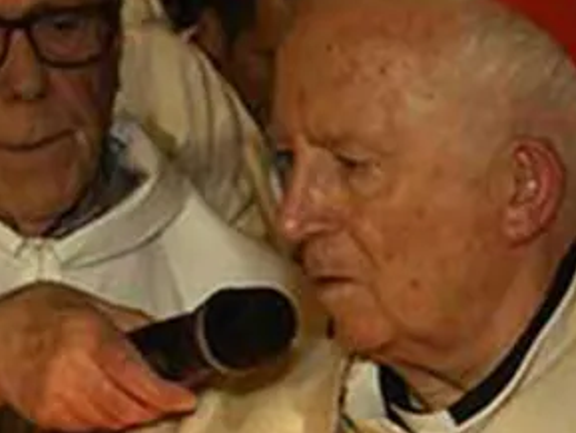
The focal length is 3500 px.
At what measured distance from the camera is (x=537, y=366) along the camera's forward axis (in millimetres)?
3123

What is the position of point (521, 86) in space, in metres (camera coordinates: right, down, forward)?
(0.20, -0.11, 3.05)

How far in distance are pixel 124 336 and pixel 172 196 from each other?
3.06 ft

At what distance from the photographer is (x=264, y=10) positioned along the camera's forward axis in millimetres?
5473

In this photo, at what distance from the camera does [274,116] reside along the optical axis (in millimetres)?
3160

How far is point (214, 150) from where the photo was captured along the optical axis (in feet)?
16.3

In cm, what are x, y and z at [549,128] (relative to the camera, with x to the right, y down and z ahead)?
(23, -8, 306)

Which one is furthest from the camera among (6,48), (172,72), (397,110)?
(172,72)

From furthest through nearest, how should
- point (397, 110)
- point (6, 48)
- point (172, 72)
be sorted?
point (172, 72)
point (6, 48)
point (397, 110)

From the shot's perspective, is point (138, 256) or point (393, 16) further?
point (138, 256)

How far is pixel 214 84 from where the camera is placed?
517 cm

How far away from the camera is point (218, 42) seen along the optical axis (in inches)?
232

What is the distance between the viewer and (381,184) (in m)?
3.05

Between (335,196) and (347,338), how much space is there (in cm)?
12

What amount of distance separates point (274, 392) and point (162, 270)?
840 mm

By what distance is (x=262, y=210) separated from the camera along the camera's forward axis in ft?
15.5

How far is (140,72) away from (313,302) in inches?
63.6

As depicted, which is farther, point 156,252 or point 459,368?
point 156,252

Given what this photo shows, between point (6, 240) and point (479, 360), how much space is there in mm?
1114

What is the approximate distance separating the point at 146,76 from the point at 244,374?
1.82 m

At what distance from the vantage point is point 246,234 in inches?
168

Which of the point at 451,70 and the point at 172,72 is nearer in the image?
the point at 451,70

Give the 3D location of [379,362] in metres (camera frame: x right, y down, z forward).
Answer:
(0.08, 0.13, 3.15)
